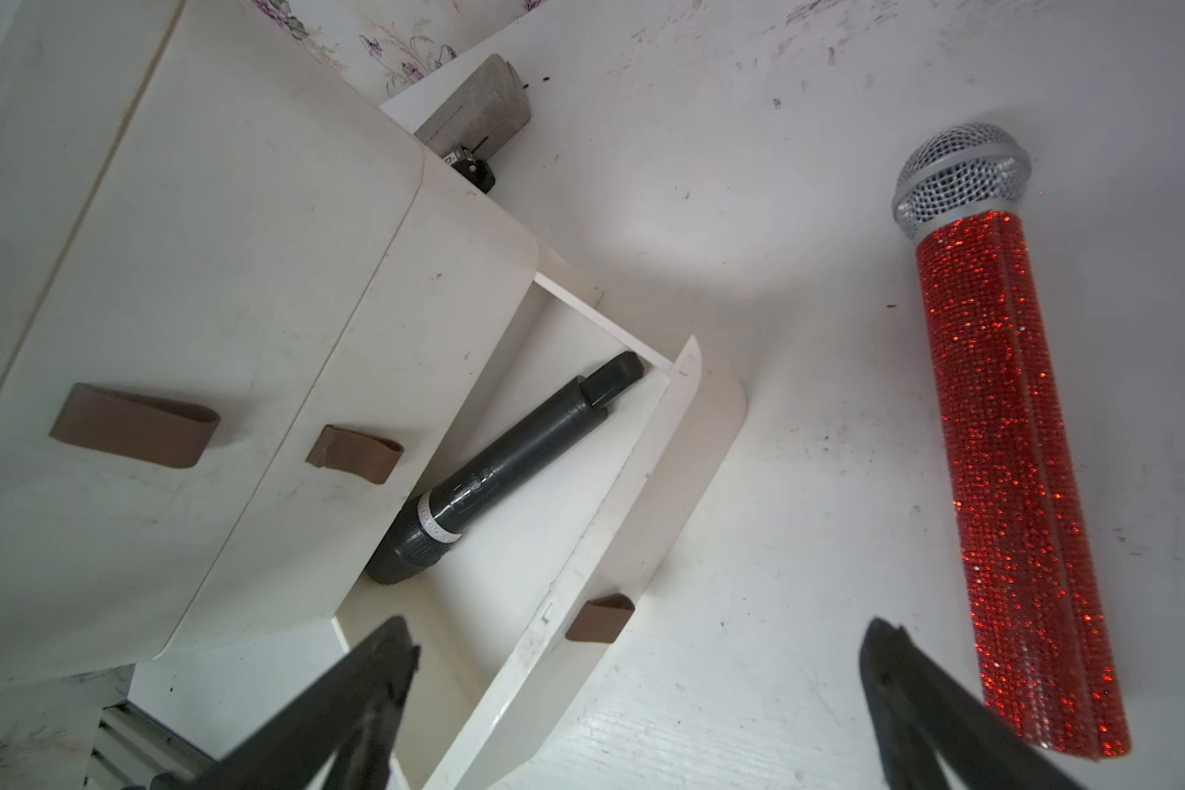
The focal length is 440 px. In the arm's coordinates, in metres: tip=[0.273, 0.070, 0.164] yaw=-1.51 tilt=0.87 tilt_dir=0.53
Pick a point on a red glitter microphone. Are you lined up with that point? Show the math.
Red glitter microphone: at (1006, 465)
Where the gripper would land if lowered straight down: (773, 581)
Gap right in the picture ~ 0.096 m
Gap up in the picture ~ 0.046 m
Picture right, in the arm's axes = (cos(yaw), sin(yaw)) = (cos(-1.51), sin(-1.51)) = (0.061, -0.998)
Picture up, in the arm's axes = (-sin(yaw), cos(yaw)) = (0.998, 0.061)
Move = gap right * picture right + gap up * picture up = 0.096 * (0.061, -0.998) + 0.046 * (0.998, 0.061) = (0.052, -0.093) m
Target = tip + move = (0.273, 0.070) + (0.052, -0.093) = (0.325, -0.023) m
Length of the move = sqrt(0.052**2 + (-0.093)**2) = 0.107 m
Lined up (within 0.02 m)? 0.107 >= 0.02, so no
